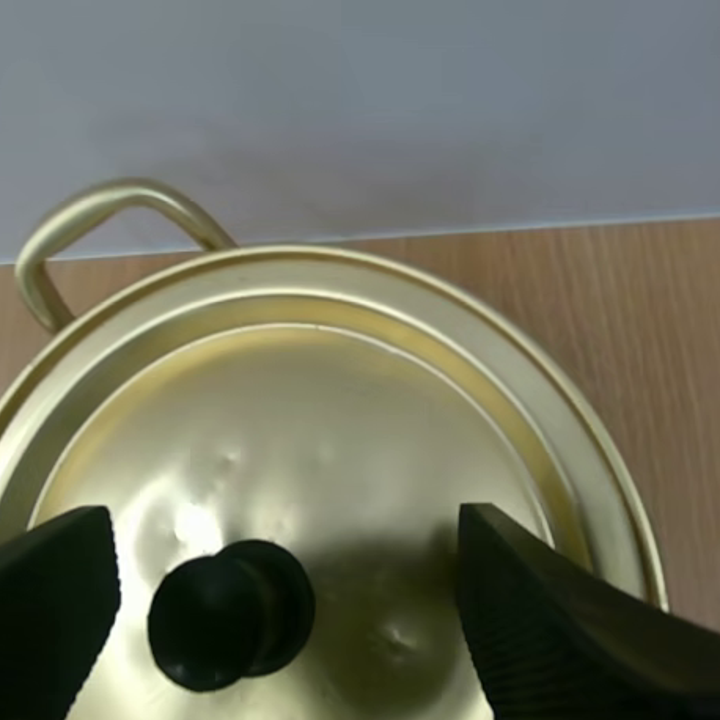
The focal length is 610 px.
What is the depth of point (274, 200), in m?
0.209
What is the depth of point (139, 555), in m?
0.144
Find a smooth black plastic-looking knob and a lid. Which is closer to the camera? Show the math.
Smooth black plastic-looking knob: pixel (233, 610), depth ~ 11.2 cm
Lid: pixel (312, 409), depth ~ 14.4 cm
Compare the depths: 11.2 < 14.4
Closer: smooth black plastic-looking knob
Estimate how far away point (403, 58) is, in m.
0.138
